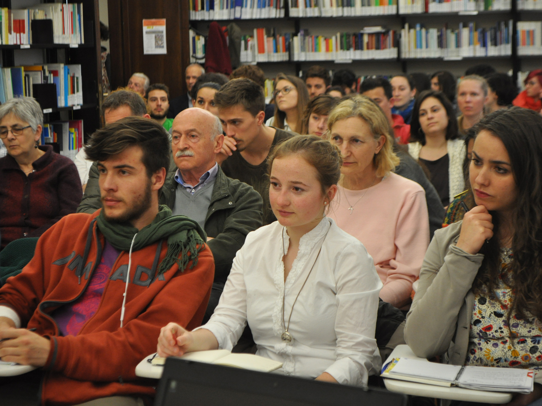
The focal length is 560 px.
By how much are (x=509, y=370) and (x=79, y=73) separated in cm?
506

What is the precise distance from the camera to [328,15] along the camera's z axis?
23.4ft

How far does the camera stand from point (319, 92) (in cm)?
581

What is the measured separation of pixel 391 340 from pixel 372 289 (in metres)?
0.28

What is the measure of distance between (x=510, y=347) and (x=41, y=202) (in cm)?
266

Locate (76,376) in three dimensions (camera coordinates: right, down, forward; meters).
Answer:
(-0.54, 0.48, 1.53)

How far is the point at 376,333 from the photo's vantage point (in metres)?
1.83

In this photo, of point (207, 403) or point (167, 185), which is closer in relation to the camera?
point (207, 403)

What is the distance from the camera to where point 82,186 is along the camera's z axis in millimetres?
3626

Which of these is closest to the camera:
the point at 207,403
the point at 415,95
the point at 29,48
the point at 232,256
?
the point at 207,403

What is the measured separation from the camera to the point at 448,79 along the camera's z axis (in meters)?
5.81

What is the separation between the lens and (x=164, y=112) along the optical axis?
5.85 m

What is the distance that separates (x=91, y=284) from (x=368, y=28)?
6.31 m

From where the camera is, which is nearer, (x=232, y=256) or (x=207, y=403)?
(x=207, y=403)

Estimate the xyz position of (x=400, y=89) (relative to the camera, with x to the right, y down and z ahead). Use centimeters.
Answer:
(137, -121, 593)

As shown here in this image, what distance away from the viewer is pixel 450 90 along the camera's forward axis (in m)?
5.76

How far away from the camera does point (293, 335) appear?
1.65 m

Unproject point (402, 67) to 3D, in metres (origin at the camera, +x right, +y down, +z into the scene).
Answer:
(1.76, -1.80, 7.42)

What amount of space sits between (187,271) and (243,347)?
0.37 m

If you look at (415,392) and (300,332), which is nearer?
(415,392)

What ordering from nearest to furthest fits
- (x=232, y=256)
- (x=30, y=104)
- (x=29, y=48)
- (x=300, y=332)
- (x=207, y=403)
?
(x=207, y=403) < (x=300, y=332) < (x=232, y=256) < (x=30, y=104) < (x=29, y=48)

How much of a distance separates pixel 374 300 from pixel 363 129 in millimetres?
1039

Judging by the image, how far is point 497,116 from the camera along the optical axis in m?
1.64
